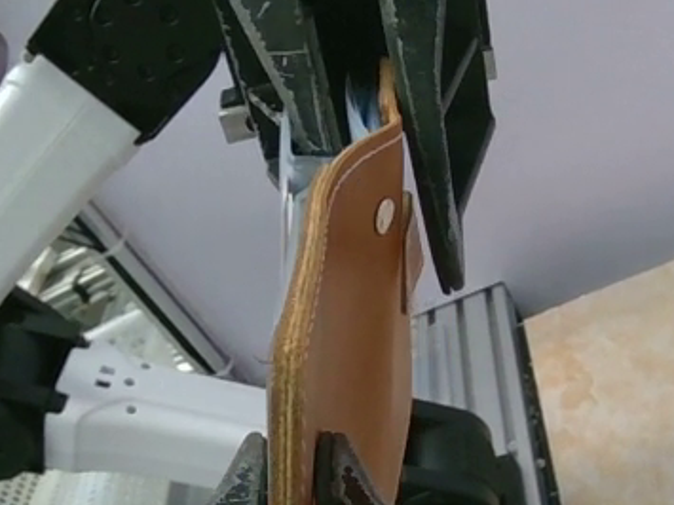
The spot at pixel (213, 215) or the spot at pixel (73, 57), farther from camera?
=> The spot at pixel (213, 215).
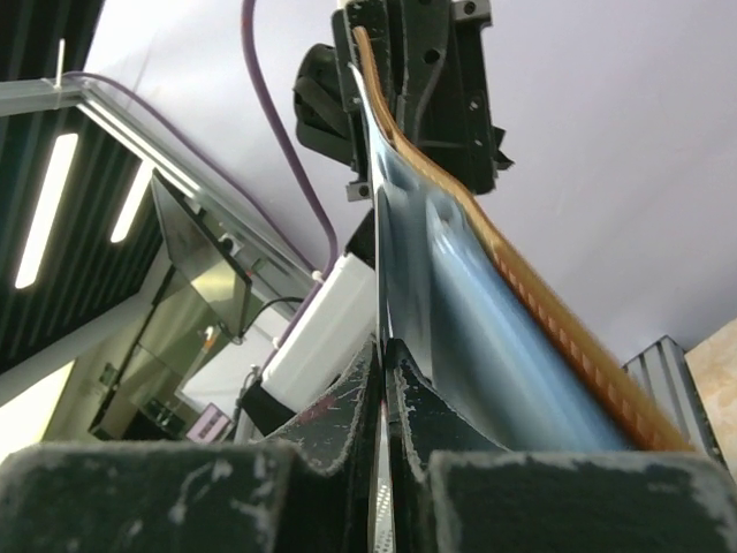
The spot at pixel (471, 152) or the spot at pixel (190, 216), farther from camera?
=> The spot at pixel (190, 216).
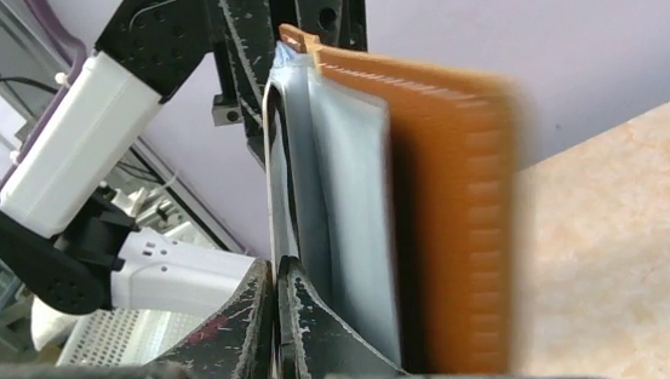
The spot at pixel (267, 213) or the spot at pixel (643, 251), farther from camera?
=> The spot at pixel (267, 213).
